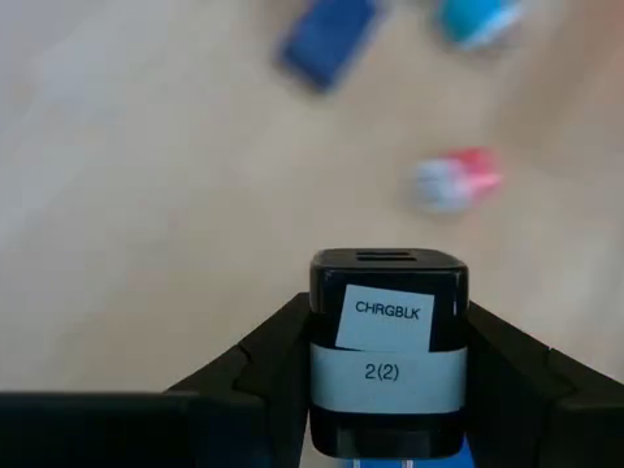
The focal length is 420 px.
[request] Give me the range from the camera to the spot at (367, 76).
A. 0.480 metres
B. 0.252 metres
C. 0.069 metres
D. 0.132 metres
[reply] B
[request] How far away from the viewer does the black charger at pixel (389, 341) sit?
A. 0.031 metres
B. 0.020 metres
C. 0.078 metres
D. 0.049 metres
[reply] C
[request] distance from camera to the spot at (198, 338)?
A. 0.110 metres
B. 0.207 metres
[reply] B
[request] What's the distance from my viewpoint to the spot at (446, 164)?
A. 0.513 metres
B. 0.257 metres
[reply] B
